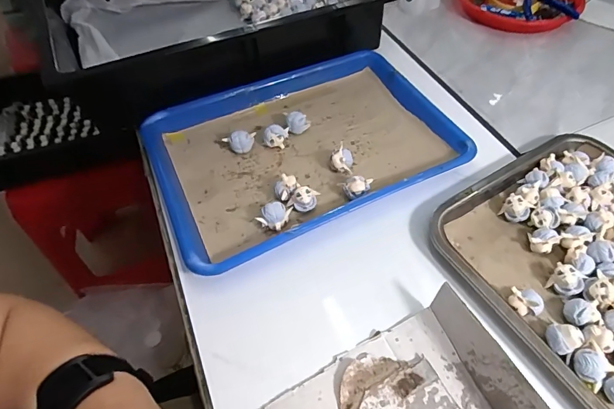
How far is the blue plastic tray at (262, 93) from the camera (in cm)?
47.6
